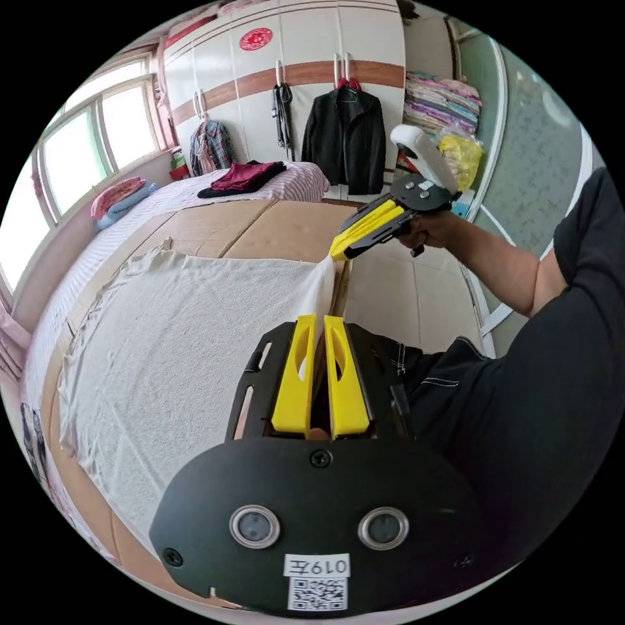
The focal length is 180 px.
Input: Distance of the spot at pixel x=272, y=408 from the lens?
Output: 6.7 cm.
Input: What's the depth to the spot at pixel x=208, y=266?
Output: 38.0 cm.
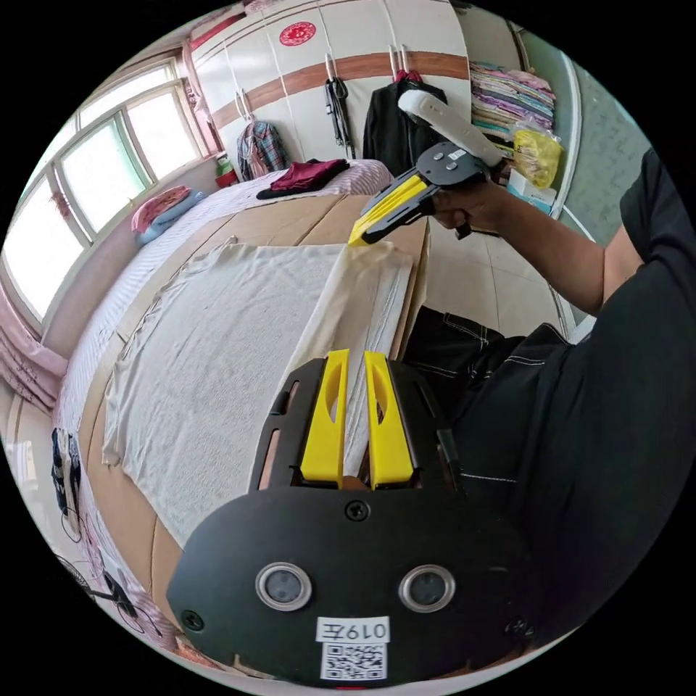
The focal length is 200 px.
Input: Distance of the spot at pixel x=314, y=460 from the lens?
Output: 6.5 cm.
Input: What's the depth to the spot at pixel x=399, y=338?
Output: 29.2 cm.
